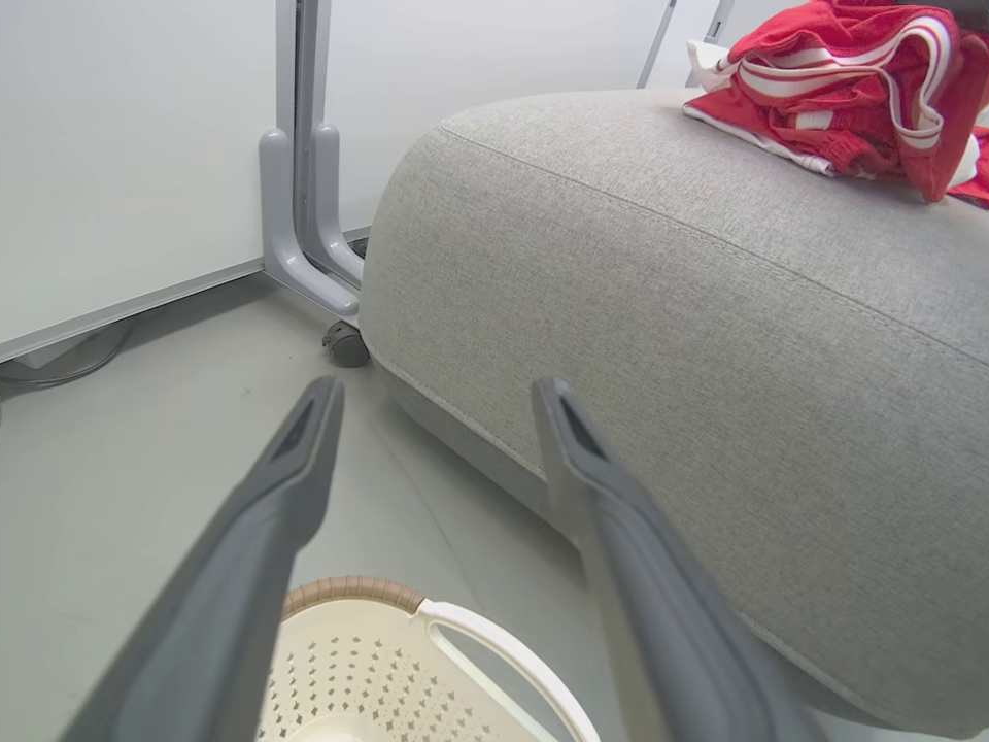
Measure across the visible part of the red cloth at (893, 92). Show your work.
Physical size ≈ 14.6 cm
Endpoints: (754, 31), (973, 127)
Size in the image = √((973 − 754)² + (127 − 31)²) = 239 px
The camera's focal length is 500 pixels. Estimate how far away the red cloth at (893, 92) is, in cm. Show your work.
Distance = focal length × physical size ÷ size in the image = 500 × 14.6 ÷ 239 = 30.5 cm
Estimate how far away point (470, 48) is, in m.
0.761
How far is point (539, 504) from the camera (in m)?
0.441
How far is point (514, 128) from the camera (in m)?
0.371
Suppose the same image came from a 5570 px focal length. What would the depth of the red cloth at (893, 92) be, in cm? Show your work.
Distance = focal length × physical size ÷ size in the image = 5570 × 14.6 ÷ 239 = 340.3 cm
